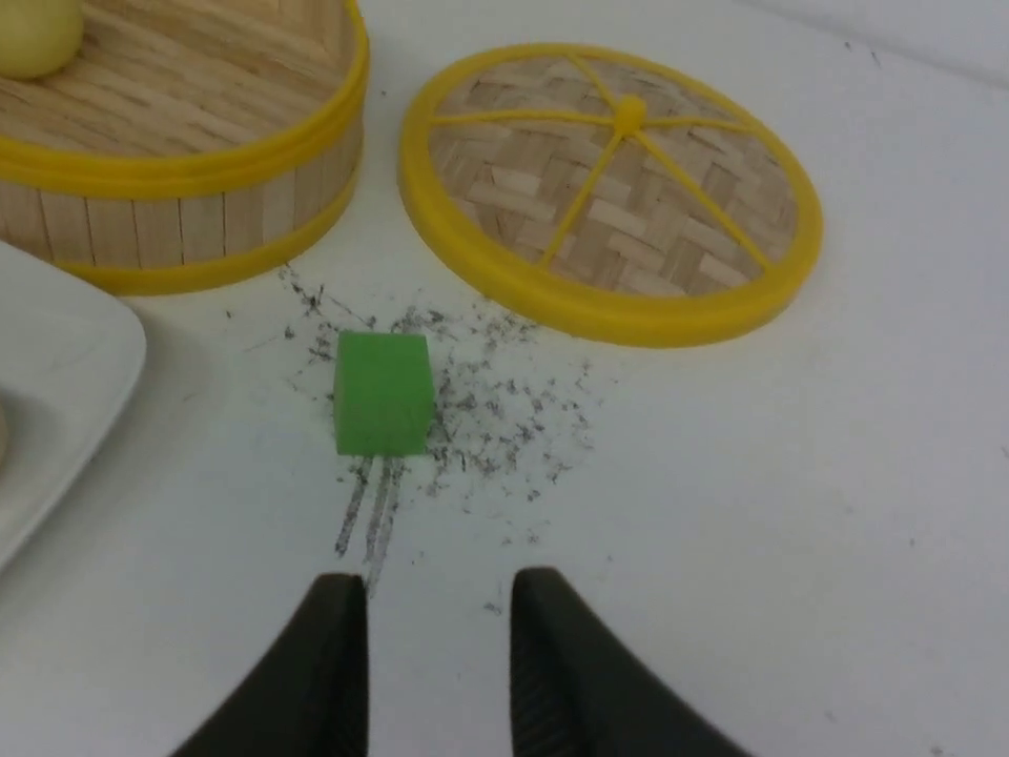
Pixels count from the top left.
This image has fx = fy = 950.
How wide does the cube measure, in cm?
Around 3.8 centimetres, I'd say.
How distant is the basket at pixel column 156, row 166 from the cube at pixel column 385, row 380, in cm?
Just about 12.3 centimetres.
